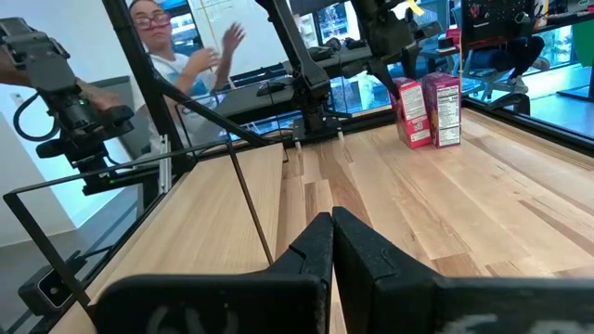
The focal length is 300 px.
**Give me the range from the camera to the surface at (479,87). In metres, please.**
3.083 metres

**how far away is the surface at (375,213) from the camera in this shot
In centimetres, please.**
41.9 centimetres

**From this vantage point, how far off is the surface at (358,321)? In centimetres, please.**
7.1 centimetres

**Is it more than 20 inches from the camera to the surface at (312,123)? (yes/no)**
Yes

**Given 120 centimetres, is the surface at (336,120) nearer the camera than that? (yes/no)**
Yes

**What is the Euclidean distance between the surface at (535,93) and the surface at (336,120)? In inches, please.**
143.4 inches

